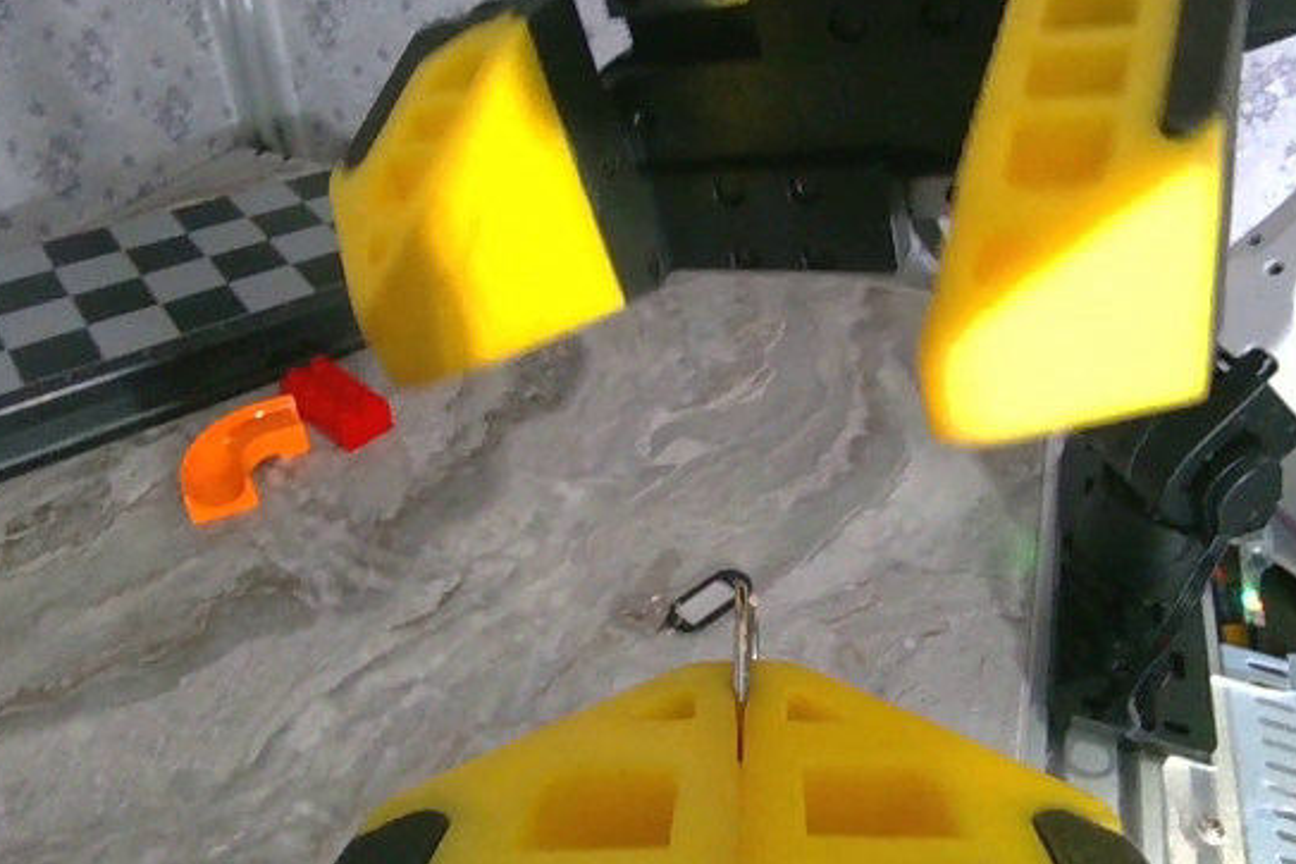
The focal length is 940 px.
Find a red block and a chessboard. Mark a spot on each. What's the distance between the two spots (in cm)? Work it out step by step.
Red block: pixel (332, 397), depth ~ 52.7 cm
Chessboard: pixel (99, 332), depth ~ 53.2 cm
Difference in the image plane ~ 14.2 cm
Depth difference = 53.2 - 52.7 = 0.5 cm
Distance = sqrt(difference in the image plane**2 + depth difference**2) = sqrt(14.2**2 + 0.5**2) = 14.2 cm
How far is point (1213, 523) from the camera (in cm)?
38.5
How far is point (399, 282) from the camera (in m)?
0.13
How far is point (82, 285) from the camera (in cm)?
56.9
